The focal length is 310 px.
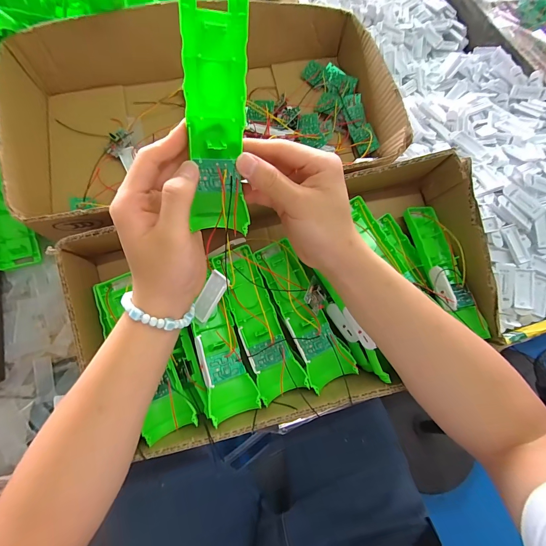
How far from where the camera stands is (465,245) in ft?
1.122

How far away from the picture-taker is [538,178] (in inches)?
15.65

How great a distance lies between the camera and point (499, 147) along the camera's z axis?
0.462m

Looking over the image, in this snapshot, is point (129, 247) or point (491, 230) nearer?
point (129, 247)

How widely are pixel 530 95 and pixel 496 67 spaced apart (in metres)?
0.083

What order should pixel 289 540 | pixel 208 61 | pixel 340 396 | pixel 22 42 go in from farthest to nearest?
pixel 289 540, pixel 22 42, pixel 340 396, pixel 208 61

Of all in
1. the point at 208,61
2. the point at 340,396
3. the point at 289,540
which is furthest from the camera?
the point at 289,540

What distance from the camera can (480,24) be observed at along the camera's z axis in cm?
59.0

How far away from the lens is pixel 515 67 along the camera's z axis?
516mm

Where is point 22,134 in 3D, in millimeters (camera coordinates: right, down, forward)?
(-278, -154, 352)

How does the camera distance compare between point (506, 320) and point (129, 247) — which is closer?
point (129, 247)

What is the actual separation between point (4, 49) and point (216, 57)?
0.993ft

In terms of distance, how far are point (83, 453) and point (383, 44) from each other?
70.2cm

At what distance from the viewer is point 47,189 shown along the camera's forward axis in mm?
375

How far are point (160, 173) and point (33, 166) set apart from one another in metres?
0.236

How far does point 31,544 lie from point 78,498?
32mm

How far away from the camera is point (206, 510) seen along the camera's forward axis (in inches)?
17.98

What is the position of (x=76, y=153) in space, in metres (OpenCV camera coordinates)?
(-0.245, -0.150, 0.395)

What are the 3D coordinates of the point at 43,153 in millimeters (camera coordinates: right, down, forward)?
(-276, -144, 381)

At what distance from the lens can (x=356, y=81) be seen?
0.407 metres

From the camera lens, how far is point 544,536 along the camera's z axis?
0.700 ft

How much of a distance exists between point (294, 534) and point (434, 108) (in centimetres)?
66.5

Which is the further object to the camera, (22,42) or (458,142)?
(458,142)
